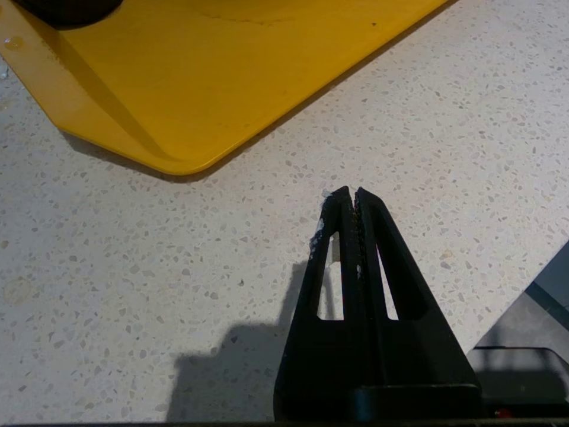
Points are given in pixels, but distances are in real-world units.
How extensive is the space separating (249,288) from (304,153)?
8.9cm

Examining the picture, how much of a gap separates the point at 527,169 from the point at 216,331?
0.20 m

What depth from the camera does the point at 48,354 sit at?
199mm

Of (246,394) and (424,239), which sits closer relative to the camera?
(246,394)

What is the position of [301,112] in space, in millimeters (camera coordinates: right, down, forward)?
(12, -66, 253)

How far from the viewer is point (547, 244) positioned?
0.669ft

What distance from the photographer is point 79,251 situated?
22.2 centimetres

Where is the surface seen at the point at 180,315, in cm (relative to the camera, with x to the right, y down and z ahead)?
(-5.2, 5.2, 20.3)

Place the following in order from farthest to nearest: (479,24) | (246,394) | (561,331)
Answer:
(561,331), (479,24), (246,394)

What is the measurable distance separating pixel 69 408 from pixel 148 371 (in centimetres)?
3.8

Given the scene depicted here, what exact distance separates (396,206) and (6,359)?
215 millimetres

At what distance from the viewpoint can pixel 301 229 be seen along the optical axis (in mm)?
218

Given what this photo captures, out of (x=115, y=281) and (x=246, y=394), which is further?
(x=115, y=281)

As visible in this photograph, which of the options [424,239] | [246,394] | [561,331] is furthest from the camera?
[561,331]

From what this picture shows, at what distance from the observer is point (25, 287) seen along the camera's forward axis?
0.21 meters

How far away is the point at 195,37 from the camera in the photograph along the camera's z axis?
0.935 ft

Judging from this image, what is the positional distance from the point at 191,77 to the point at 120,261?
13.2cm

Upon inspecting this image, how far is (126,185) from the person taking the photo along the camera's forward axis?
23.8cm

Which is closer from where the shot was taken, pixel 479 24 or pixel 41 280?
pixel 41 280

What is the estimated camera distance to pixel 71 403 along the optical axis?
0.618 feet

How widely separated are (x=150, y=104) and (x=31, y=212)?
95 millimetres

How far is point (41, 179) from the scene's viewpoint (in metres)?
0.24

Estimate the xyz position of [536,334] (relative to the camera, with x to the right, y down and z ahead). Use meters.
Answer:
(0.665, 0.318, 0.960)
